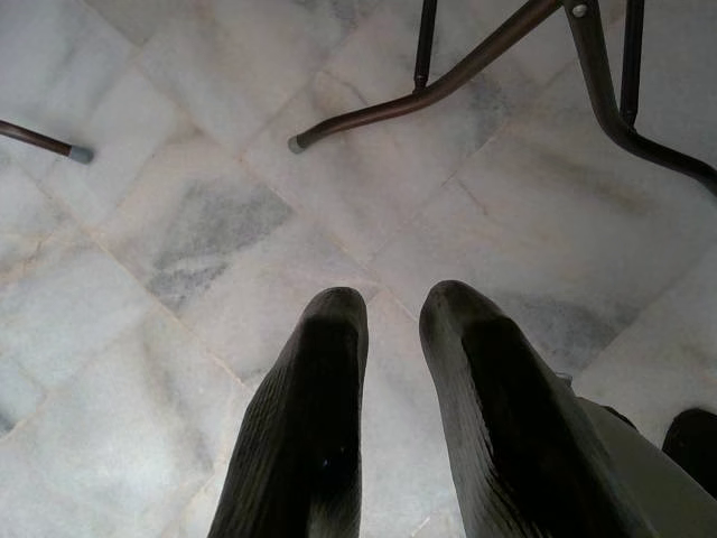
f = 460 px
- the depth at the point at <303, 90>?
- approx. 743 mm
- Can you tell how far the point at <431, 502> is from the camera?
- approx. 623 mm
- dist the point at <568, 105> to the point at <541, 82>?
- approx. 54 mm
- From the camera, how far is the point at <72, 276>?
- approx. 758 mm
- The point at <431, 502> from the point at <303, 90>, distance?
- approx. 651 mm
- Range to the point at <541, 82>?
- approx. 681 mm
